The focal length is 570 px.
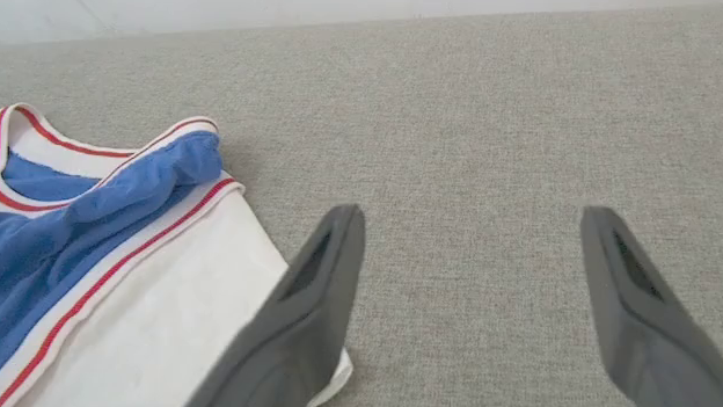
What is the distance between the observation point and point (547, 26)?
1.287 ft

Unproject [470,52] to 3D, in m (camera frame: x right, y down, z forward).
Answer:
(0.073, -0.102, 0.376)

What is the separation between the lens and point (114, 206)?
0.29 metres

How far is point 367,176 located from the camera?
0.978ft

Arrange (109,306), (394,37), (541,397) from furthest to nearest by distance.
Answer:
(394,37) → (109,306) → (541,397)

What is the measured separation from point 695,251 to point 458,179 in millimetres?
115

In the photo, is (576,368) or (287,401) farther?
(576,368)

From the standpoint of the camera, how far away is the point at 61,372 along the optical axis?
25.9 centimetres

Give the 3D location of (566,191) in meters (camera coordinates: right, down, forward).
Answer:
(0.097, -0.005, 0.261)

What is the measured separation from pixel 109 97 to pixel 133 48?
0.10 m

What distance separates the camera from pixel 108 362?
0.841 feet

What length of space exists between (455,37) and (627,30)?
0.403ft

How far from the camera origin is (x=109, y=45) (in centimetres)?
51.2

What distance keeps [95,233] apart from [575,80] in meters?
0.27

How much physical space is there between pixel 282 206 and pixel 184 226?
0.04 m

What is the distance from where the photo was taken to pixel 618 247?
0.09 metres

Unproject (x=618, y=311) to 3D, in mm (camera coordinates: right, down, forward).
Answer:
(38, 16, 81)

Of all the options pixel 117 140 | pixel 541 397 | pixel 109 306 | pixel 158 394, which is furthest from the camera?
pixel 117 140

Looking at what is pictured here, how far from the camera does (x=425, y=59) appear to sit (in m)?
0.38

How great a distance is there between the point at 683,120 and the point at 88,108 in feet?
1.23

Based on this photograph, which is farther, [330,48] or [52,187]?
[330,48]

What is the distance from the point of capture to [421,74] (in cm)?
36.3

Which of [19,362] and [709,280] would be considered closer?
[709,280]
